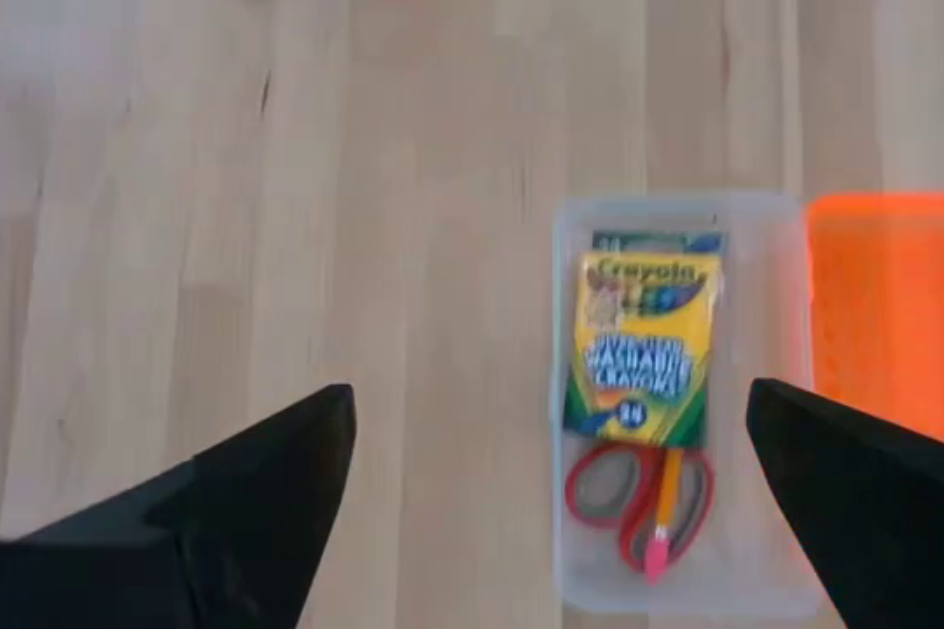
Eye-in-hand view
the yellow-green crayon box at (651, 341) left-right relation to gripper: right
the red-handled scissors at (623, 498) left-right relation to gripper: right
the red-handled scissors at (623, 498) height off gripper centerline, wrist view: down: 148 mm
depth at the red-handled scissors at (623, 498): 311 mm
forward distance from the gripper tips along the approach axis to the yellow-green crayon box at (651, 341): 166 mm
